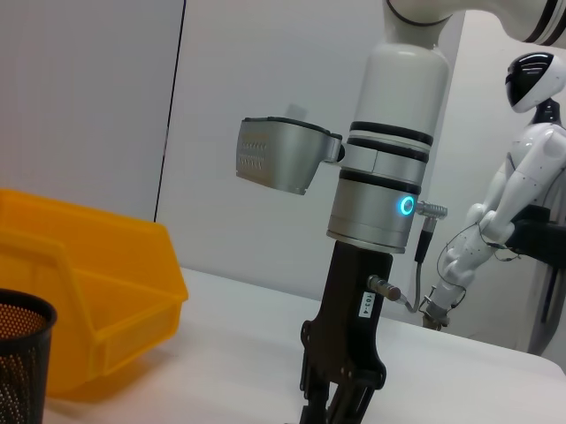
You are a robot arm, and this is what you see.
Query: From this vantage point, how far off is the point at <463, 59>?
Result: 2.27m
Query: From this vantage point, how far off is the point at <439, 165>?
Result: 2.35m
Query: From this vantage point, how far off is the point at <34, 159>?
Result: 0.80m
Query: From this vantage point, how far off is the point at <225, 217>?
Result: 0.82m
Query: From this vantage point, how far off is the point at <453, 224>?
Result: 2.36m
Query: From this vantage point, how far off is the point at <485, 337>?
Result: 2.31m
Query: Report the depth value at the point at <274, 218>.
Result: 0.80m
